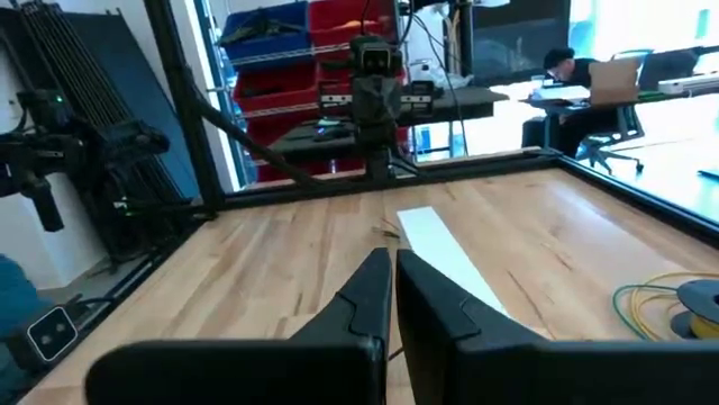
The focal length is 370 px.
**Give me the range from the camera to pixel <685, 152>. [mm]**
2939 mm

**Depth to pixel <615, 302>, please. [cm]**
34.4 cm

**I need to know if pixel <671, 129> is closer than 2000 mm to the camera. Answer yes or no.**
no

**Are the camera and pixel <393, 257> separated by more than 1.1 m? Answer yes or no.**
no

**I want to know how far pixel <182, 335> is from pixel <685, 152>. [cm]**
386.1 cm

